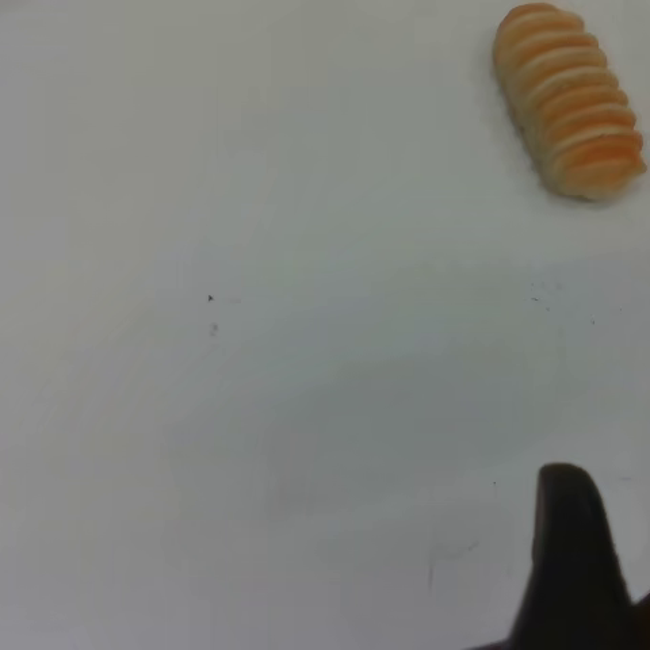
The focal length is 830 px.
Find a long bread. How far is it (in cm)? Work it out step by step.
Location: (568, 98)
Endpoints: (515, 127), (615, 78)
Size in the image = √((615 − 515)² + (127 − 78)²) = 111 px
Actual size ≈ 6.7 cm
Depth = focal length × actual size ÷ size in the image = 830 × 6.7 ÷ 111 = 50.1 cm
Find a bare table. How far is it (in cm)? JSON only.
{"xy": [321, 406], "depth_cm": 45.9}
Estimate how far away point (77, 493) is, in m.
0.45
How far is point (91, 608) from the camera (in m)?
0.42
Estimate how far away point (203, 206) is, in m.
0.53
